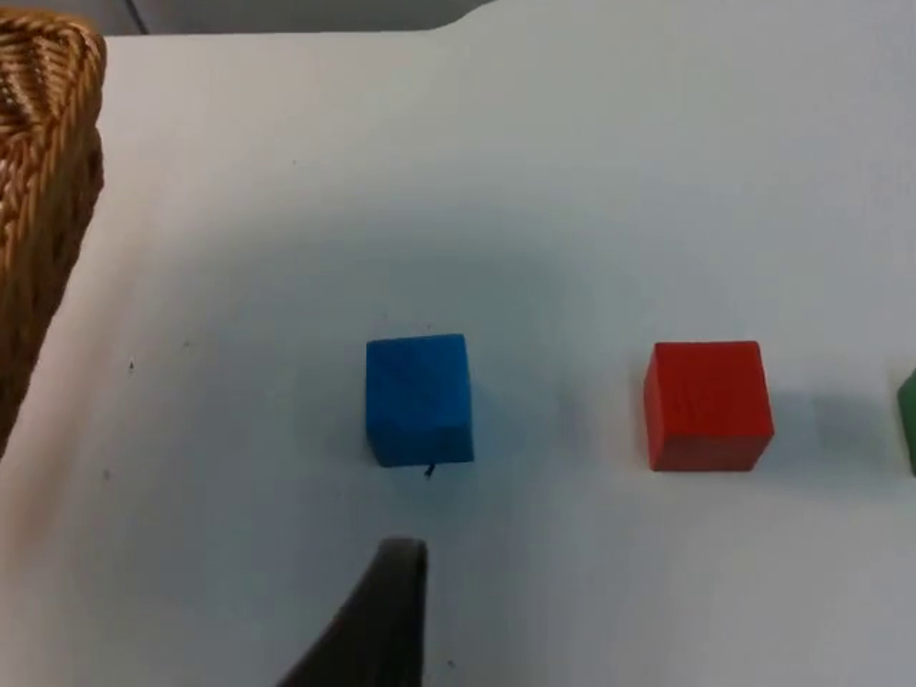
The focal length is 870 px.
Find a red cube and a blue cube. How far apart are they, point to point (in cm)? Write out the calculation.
Red cube: pixel (709, 404), depth ≈ 39.1 cm
Blue cube: pixel (418, 400), depth ≈ 40.4 cm
Offset across the image ≈ 13.1 cm
Depth offset = 40.4 - 39.1 = 1.3 cm
Straight-line distance = √(offset across the image² + depth offset²) = √(13.1² + 1.3²) = 13.2 cm
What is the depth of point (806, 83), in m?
0.539
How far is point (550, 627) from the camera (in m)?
0.399
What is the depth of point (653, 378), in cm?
41.5
